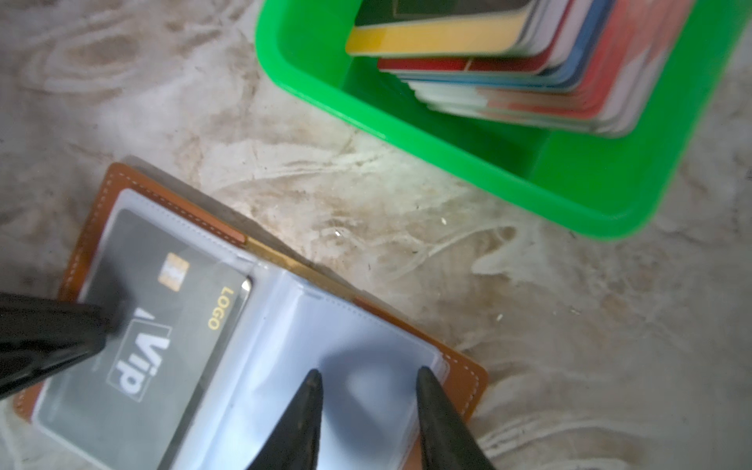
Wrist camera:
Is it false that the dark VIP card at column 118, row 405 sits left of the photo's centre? no
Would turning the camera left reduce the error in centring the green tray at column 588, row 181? no
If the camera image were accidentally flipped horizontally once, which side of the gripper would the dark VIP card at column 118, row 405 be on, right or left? right
